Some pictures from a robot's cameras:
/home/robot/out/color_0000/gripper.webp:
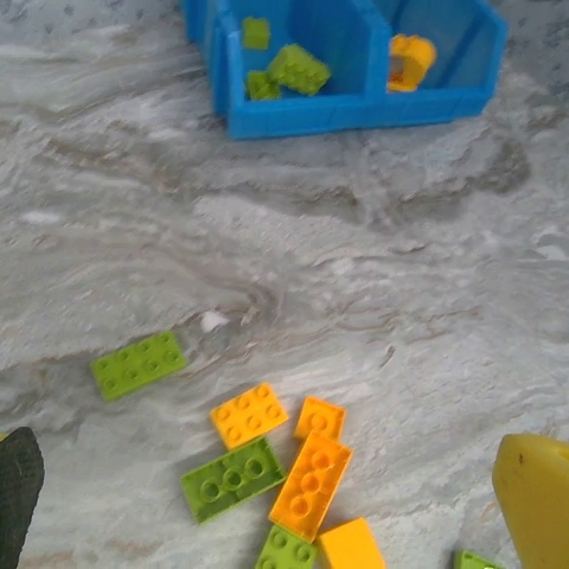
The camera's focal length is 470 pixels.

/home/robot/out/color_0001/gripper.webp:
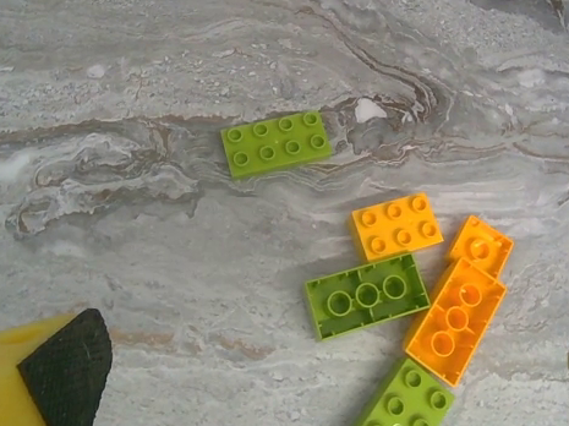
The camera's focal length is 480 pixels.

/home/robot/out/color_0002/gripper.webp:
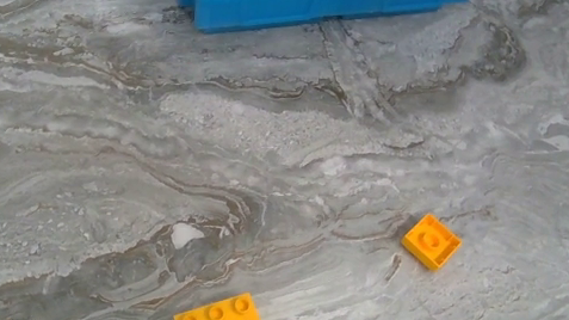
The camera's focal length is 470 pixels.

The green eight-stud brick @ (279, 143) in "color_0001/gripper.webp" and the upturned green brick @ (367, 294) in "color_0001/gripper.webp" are 10.4 cm apart.
